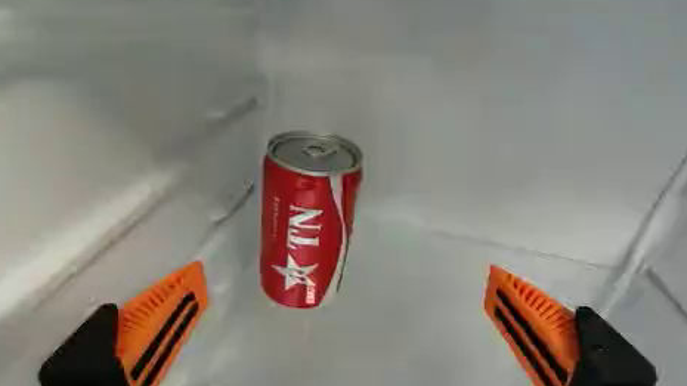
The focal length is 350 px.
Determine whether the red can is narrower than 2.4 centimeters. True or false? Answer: false
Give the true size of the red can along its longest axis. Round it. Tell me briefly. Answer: 11 centimeters or so.
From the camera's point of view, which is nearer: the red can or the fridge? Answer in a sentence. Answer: The red can sits closer.
